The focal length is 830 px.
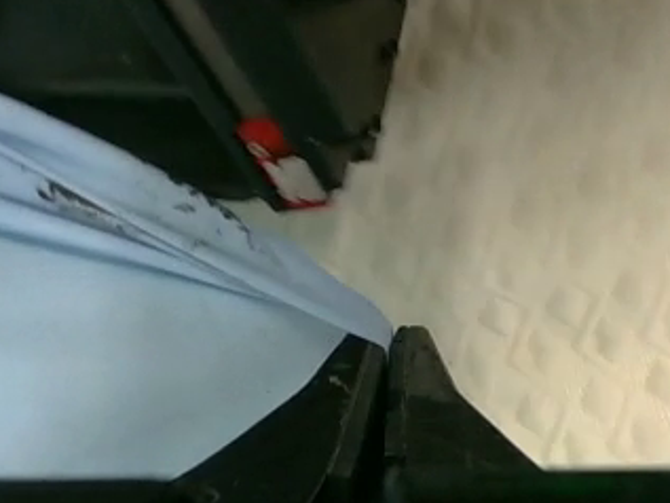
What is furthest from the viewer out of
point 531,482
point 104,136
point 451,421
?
point 104,136

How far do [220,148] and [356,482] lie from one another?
8.0cm

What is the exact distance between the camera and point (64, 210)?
0.19 meters

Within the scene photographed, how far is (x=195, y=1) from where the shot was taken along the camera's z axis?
0.346 feet

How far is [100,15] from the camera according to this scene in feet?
0.45

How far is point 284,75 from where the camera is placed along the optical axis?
109mm

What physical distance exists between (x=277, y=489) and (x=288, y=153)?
5.7 cm

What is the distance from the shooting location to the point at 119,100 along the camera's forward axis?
6.05 inches

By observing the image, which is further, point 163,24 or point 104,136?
point 104,136

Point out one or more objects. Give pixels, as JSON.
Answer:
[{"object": "textured pillow", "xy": [652, 220]}]

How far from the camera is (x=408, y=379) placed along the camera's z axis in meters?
0.11

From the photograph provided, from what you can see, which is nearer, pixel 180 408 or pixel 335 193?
pixel 335 193

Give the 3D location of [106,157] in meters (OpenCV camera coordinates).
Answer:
(-0.047, -0.019, 0.176)

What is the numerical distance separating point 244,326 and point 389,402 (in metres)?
0.11

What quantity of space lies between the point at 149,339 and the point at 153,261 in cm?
2.2

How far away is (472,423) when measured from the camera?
0.10 metres

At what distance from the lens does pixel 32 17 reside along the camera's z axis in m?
0.14

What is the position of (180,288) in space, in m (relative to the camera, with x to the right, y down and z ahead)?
(-0.037, 0.009, 0.206)
